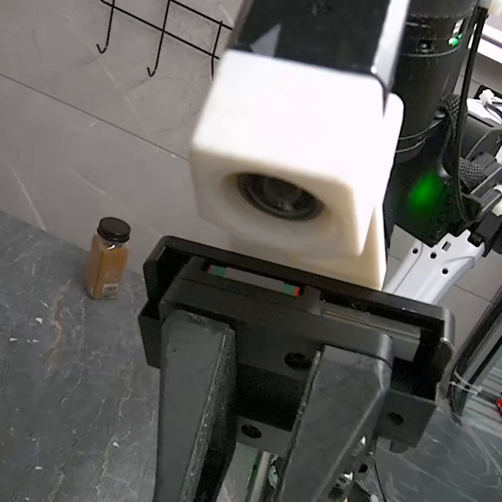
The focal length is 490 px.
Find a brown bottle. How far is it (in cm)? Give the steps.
Pixel: (108, 259)
Edge pixels: (99, 298), (117, 218)
Size in the image = √((117 − 99)² + (298 − 218)²) = 82 px
True size ≈ 11.3 cm
Distance from the camera = focal length × true size / size in the image = 490 × 11.3 / 82 = 67.5 cm
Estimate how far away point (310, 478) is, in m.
0.127
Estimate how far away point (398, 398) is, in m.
0.167
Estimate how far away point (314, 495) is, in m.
0.125
